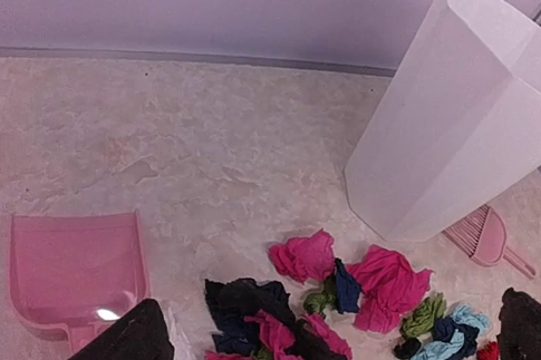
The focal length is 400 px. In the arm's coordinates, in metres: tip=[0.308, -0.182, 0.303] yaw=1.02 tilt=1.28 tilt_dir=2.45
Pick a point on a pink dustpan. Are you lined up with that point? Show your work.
Pink dustpan: pixel (78, 272)
Spot straight below the gripper: below the image
Gap right in the image ~ -0.137 m
Gap up in the image ~ 0.094 m
Image right, in the arm's axes = (cos(yaw), sin(yaw)) = (cos(1.02), sin(1.02)) = (0.523, 0.852)
Image up, in the arm's axes = (-sin(yaw), cos(yaw)) = (-0.852, 0.523)
Move = gap right * image right + gap up * image up = -0.137 * (0.523, 0.852) + 0.094 * (-0.852, 0.523) = (-0.152, -0.068) m
Target = tip + move = (0.308, -0.182) + (-0.152, -0.068) = (0.156, -0.250) m
Distance to move = sqrt((-0.152)**2 + (-0.068)**2) = 0.167 m
Lined up (within 0.02 m)? 0.167 >= 0.02, so no
